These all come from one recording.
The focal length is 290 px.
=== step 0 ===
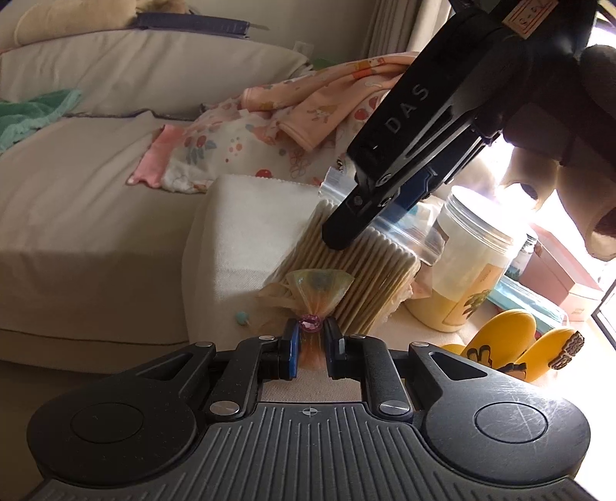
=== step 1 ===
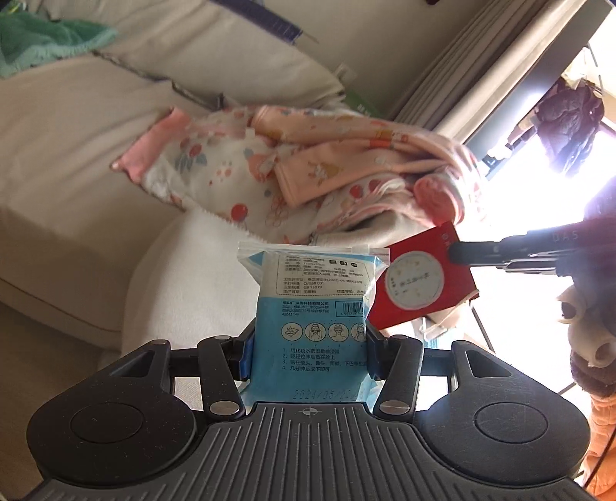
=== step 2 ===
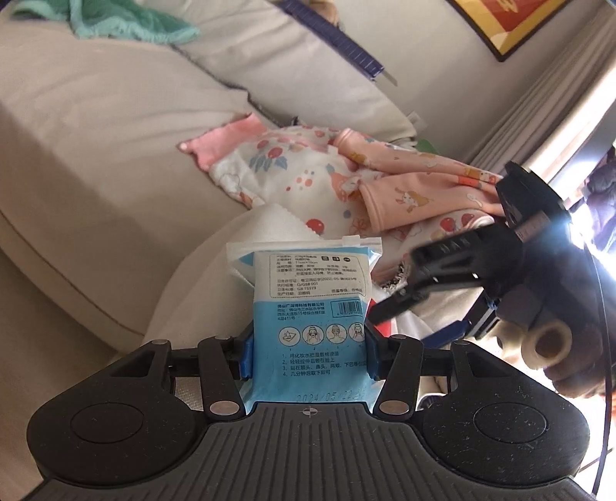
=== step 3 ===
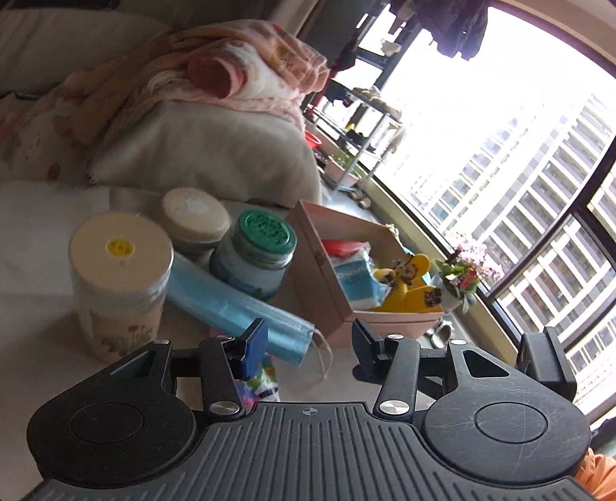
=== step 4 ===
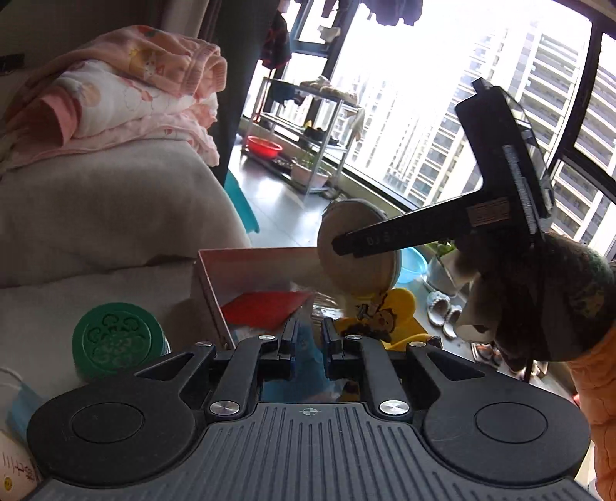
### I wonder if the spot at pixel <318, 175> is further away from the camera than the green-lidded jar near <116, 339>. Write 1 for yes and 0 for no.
1

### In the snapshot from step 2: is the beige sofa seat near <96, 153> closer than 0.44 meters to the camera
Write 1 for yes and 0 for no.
1

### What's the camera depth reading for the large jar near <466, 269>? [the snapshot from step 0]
Its depth is about 0.185 meters.

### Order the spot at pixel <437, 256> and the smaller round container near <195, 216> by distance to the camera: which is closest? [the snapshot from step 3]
The smaller round container near <195, 216> is nearer.

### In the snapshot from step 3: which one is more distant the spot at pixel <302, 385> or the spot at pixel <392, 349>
Farther: the spot at pixel <302, 385>

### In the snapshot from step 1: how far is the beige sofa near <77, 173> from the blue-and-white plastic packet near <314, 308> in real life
0.411 meters or so.

